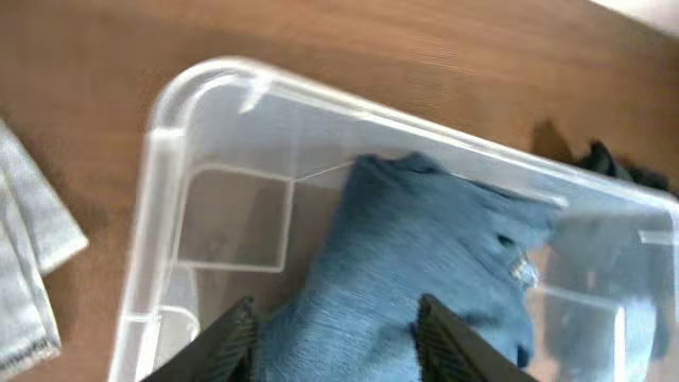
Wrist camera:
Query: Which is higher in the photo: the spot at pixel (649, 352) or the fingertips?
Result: The fingertips are higher in the photo.
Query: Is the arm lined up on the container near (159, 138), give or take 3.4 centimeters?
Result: No.
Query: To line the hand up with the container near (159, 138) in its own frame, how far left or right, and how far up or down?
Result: In the tool frame, pointing the fingers straight at the container near (159, 138) calls for a shift of 2.2 inches to the left and 1.6 inches up.
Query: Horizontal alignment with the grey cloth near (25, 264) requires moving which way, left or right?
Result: Left, that's it.
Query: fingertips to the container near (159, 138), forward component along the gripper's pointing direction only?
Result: 1.3 inches in the pointing direction.
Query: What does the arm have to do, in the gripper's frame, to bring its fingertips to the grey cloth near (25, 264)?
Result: The gripper should go 6.8 inches to the left, 1.8 inches down and 3.1 inches forward.
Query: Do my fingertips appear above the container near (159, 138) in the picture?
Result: No.
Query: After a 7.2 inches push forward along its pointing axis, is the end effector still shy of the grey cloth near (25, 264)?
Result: No.
